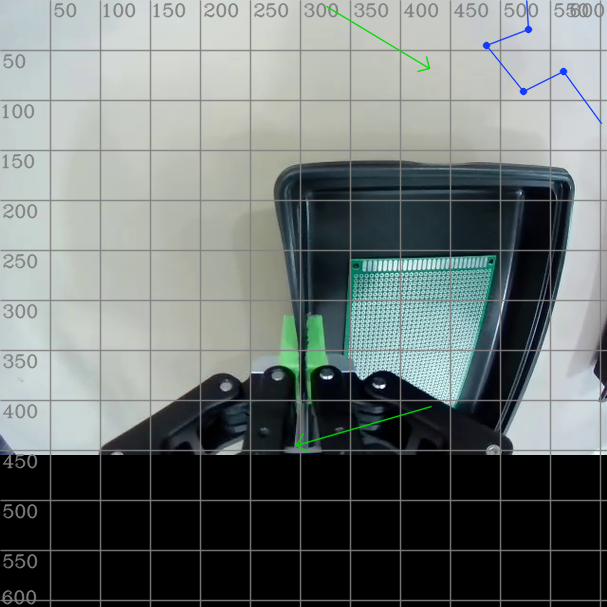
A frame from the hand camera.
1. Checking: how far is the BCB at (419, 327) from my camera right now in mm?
about 168 millimeters
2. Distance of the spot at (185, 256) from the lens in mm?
about 155 millimeters
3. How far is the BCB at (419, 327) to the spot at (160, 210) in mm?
about 141 millimeters
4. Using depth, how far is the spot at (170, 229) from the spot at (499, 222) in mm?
about 159 millimeters
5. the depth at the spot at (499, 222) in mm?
about 152 millimeters
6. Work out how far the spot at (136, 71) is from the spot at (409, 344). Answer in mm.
about 191 millimeters
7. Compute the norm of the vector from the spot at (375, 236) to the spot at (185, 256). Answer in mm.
about 88 millimeters
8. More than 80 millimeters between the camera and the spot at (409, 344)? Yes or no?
yes
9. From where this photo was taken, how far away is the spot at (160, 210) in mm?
about 148 millimeters
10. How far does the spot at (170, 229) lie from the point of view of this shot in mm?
about 151 millimeters
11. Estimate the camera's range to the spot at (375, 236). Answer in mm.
about 148 millimeters
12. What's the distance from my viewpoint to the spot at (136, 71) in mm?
about 129 millimeters
